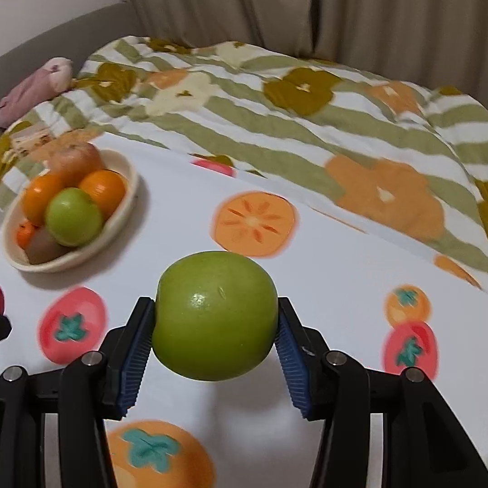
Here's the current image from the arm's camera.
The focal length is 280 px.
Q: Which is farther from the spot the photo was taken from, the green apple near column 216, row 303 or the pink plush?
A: Between the green apple near column 216, row 303 and the pink plush, the one lying at greater depth is the pink plush.
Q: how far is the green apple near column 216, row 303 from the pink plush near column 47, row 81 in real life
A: Between the pink plush near column 47, row 81 and the green apple near column 216, row 303, the distance is 47 inches.
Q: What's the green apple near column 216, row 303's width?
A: The green apple near column 216, row 303 is approximately 2 inches in width.
